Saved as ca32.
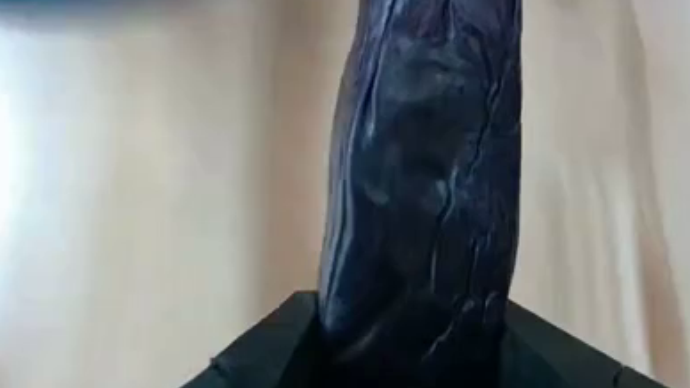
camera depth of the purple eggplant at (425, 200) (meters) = 0.086
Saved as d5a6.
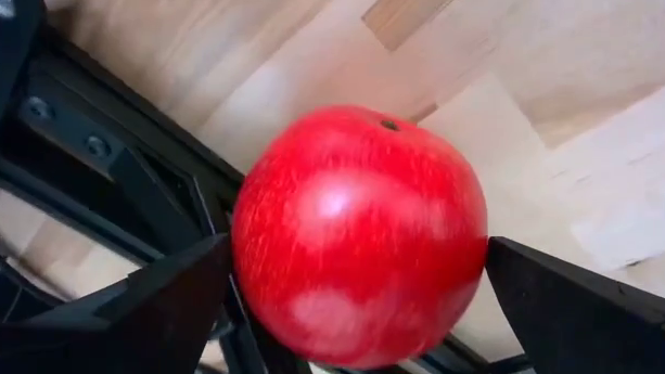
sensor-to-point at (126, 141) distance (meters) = 0.140
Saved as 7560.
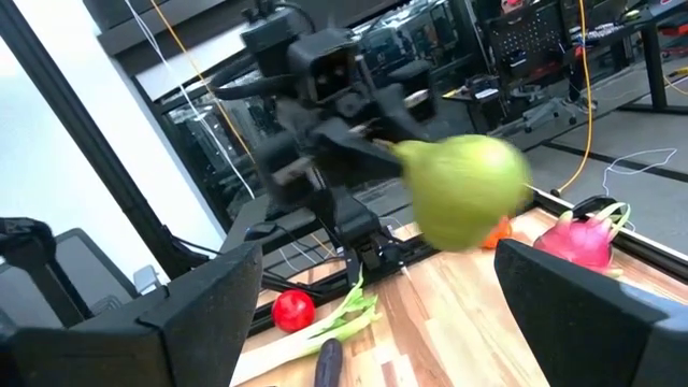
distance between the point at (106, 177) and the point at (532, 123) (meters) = 3.614
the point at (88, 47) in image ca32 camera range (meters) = 0.318
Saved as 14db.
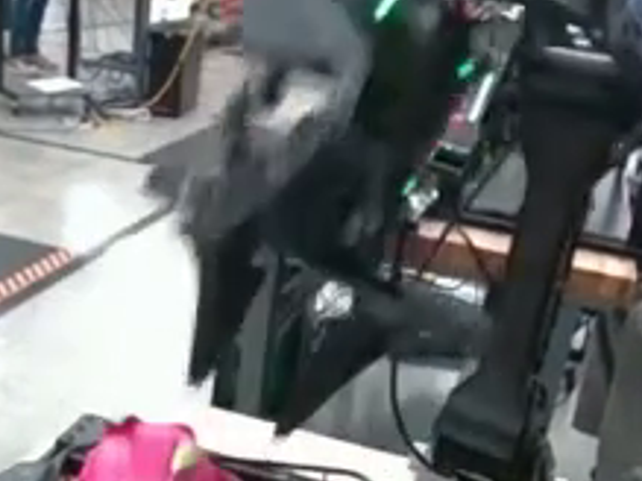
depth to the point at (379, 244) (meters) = 0.456
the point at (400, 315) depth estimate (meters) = 0.491
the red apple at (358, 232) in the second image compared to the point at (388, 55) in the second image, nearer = red apple at (358, 232) in the second image
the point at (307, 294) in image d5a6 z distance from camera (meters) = 0.094
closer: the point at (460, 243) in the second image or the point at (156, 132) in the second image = point at (460, 243) in the second image
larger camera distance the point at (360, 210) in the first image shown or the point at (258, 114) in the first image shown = point at (258, 114) in the first image shown
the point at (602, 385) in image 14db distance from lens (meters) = 2.124
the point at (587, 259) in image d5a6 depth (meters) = 0.187
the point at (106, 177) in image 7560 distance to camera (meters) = 0.616
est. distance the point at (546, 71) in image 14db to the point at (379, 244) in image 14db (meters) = 0.110
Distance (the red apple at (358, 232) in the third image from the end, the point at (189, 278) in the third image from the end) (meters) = 0.042
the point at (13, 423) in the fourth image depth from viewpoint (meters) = 2.511
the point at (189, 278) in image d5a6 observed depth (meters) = 0.080
